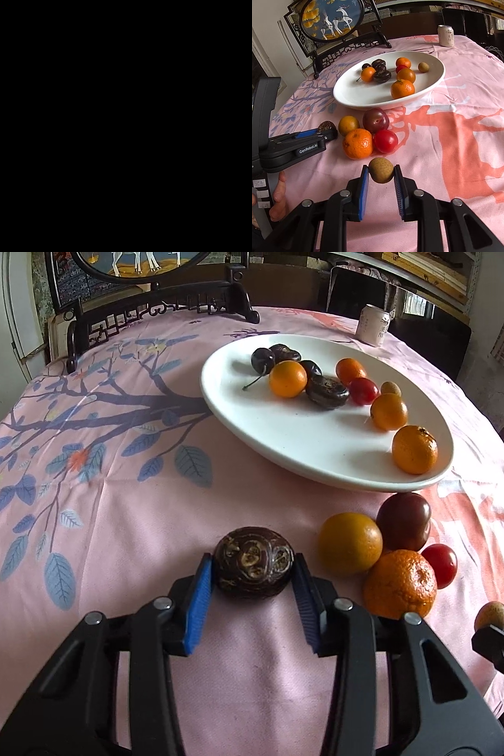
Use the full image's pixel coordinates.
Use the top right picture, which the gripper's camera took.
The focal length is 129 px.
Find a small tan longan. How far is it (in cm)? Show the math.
Position in the image: (381, 173)
Opposite edges: (381, 157), (381, 183)
Span in pixels = 183 - 157 = 26 px
Physical span ≈ 2.4 cm
Distance = focal length · physical span / span in pixels = 129 · 2.4 / 26 = 11.9 cm
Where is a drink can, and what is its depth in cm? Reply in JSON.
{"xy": [446, 35], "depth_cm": 32.2}
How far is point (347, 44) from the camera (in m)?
0.485
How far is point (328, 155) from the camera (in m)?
0.203
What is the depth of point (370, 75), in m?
0.277
